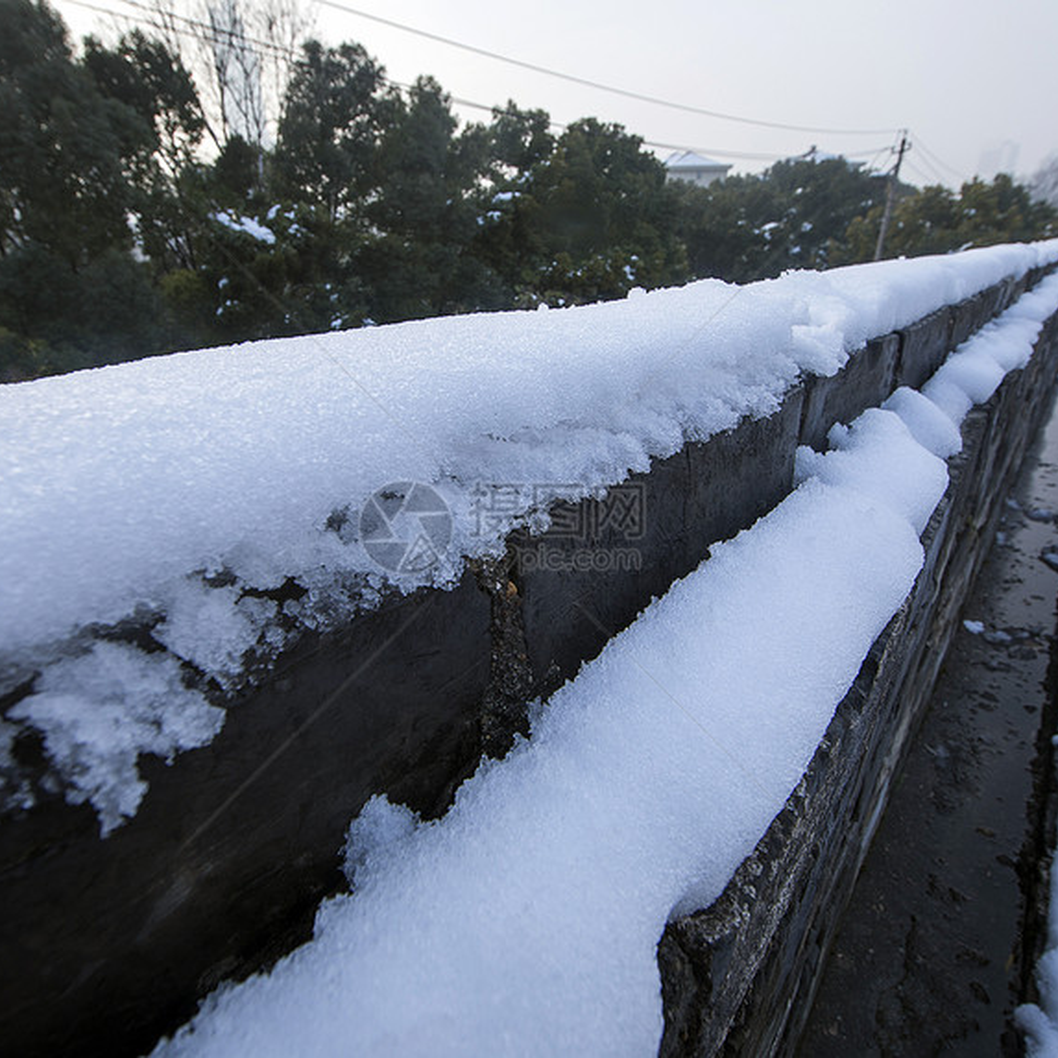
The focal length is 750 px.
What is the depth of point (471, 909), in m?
0.578
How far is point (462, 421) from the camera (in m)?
0.646
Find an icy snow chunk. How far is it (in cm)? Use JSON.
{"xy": [115, 722], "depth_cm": 45.9}
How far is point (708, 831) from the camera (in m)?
0.688
